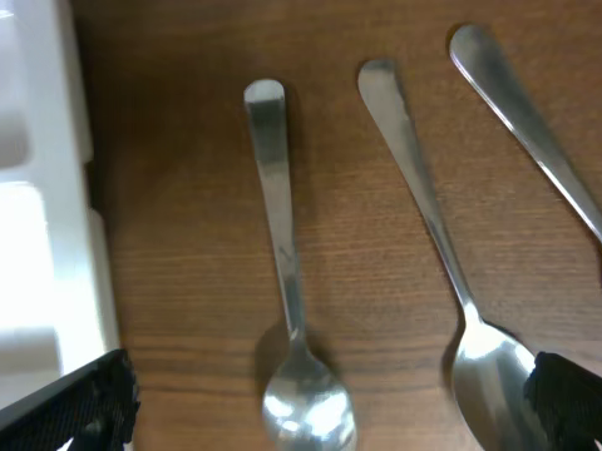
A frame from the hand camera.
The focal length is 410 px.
What's the range from the camera to the metal utensil at (307, 415) (cm)?
Approx. 18.6 cm.

If the gripper were to line up with the metal utensil at (307, 415), would it shift left or right?
Left.

Could you tell me how far to the left or right the metal handle at (475, 51) is from the fingers (cm)?
Right: 6.4 cm.

How far forward until the jaws are level with the metal handle at (475, 51) (cm)?
Approx. 12.7 cm.

